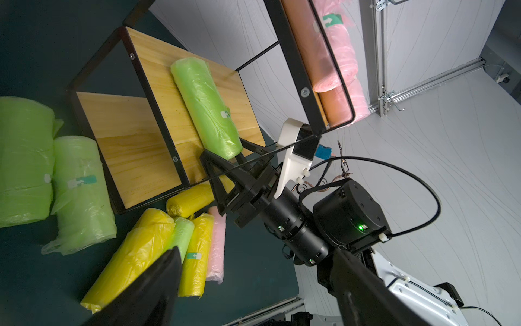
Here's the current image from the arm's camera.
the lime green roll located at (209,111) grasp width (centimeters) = 5
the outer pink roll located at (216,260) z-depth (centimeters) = 39
